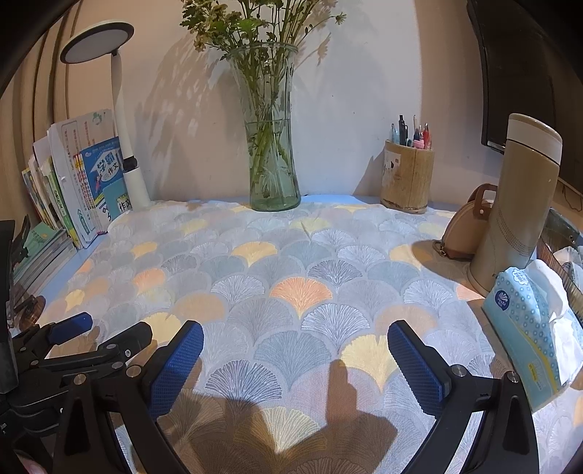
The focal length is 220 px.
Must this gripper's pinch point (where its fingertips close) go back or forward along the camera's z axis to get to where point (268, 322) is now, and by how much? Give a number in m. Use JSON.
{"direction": "forward", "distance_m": 0.056}

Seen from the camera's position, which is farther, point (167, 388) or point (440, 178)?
point (440, 178)

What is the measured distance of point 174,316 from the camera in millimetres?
192

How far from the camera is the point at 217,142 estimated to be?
1.300 ft

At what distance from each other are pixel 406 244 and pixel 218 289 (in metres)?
0.235

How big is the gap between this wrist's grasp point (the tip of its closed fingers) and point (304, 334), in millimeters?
52

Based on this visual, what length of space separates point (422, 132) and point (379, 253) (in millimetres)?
258

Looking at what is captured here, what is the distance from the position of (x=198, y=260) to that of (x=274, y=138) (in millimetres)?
231

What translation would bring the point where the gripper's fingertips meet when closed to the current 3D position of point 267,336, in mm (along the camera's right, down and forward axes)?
(-22, 26, 44)

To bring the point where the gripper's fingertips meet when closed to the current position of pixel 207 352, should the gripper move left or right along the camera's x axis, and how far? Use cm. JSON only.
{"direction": "left", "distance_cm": 7.1}

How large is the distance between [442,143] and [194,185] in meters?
0.543

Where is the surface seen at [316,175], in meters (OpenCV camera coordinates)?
(0.044, -0.163, 0.419)

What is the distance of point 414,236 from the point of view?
27.9cm

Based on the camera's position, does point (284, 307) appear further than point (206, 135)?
No

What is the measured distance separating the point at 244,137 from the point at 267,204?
0.501ft

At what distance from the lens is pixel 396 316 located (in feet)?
0.589

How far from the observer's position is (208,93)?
1.094 ft

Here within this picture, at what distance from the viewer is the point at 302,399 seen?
0.426 ft

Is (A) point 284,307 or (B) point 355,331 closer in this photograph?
(B) point 355,331

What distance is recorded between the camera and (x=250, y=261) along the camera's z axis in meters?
0.259

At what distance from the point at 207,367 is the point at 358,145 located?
418 millimetres

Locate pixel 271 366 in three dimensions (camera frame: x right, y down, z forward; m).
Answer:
(-0.016, 0.079, 0.152)

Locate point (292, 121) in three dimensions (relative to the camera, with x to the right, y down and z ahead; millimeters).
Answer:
(-2, -251, 359)

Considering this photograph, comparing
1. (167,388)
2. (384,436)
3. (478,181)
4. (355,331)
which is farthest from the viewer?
(478,181)

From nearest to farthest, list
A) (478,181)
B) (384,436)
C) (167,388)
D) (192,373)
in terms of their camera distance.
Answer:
(167,388), (384,436), (192,373), (478,181)

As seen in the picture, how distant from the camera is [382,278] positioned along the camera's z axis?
22.2cm

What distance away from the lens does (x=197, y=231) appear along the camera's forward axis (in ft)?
1.073
